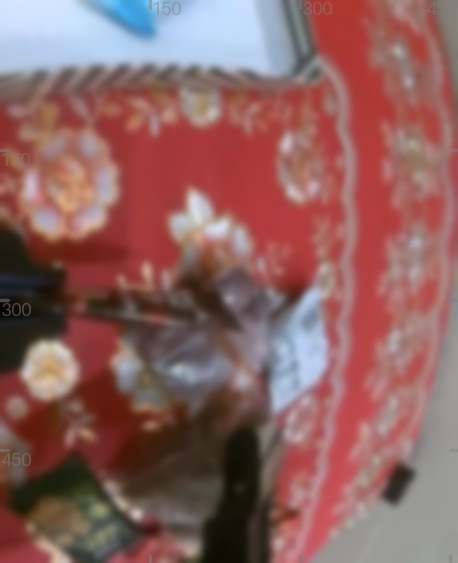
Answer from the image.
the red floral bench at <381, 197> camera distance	304 mm
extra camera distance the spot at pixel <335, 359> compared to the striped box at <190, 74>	169 mm
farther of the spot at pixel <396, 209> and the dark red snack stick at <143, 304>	the spot at pixel <396, 209>
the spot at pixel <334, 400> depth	323 mm
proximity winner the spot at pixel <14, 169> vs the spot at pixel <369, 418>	the spot at pixel <14, 169>
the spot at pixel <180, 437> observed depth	212 mm
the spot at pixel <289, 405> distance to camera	279 mm
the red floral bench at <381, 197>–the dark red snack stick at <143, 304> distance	264 mm
